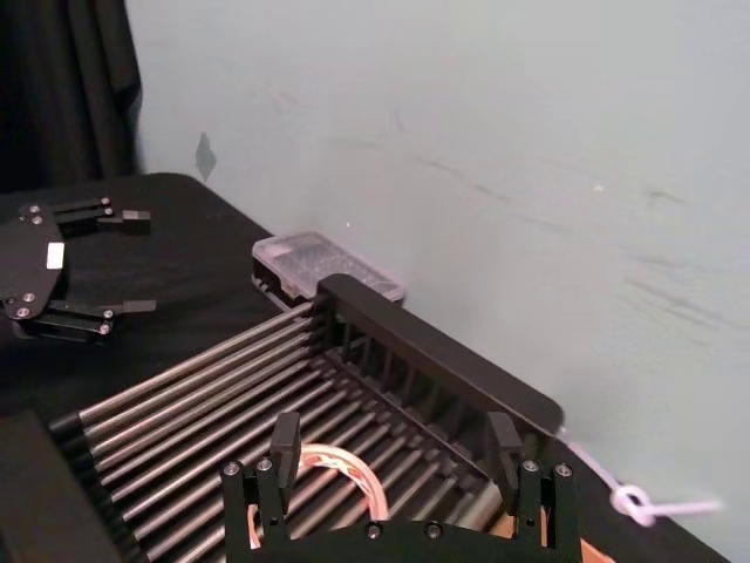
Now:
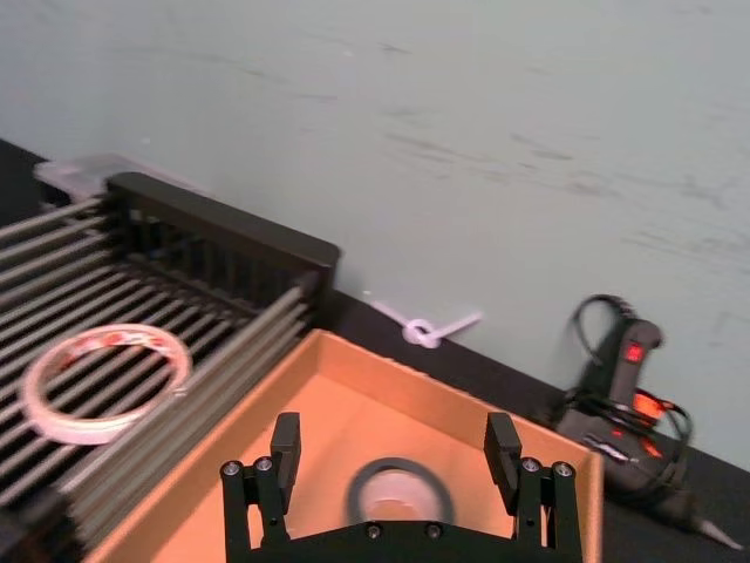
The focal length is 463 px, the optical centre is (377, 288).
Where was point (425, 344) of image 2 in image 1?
[637, 518]
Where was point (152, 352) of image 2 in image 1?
[348, 481]
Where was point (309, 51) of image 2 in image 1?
[549, 177]
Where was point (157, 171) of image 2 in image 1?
[354, 256]
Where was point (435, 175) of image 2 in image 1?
[688, 338]
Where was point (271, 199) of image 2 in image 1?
[469, 309]
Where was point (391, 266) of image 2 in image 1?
[603, 415]
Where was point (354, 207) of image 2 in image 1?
[569, 342]
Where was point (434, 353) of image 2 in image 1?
[647, 534]
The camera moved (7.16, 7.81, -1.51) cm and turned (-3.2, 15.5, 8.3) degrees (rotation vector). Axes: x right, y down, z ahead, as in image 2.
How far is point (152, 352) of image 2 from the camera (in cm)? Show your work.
Same point in image 1: (348, 481)
Lens distortion: small
Without the rotation = (348, 481) rotated by (3.2, -15.5, -8.3) degrees = (247, 471)
Shift in y = 471 - 352 = 119 px
Pixels from centre = 471 - 288 = 183 px
Depth = (focal length * move down - pixels from centre * move ahead) / shift = (463 * 7.81 - 183 * (-1.51)) / 119 = (3616.03 - (-276.33)) / 119 = 3892.36 / 119 = 32.7 cm
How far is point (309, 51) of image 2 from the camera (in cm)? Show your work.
Same point in image 1: (549, 177)
Lens distortion: small
Without the rotation = (549, 177) rotated by (3.2, -15.5, -8.3) degrees = (400, 142)
Shift in x = 400 - 309 = 91 px
Pixels from centre = 400 - 377 = 23 px
Depth = (focal length * move right - pixels from centre * move ahead) / shift = (463 * 7.16 - 23 * (-1.51)) / 91 = (3315.08 - (-34.73)) / 91 = 3349.81 / 91 = 36.8 cm
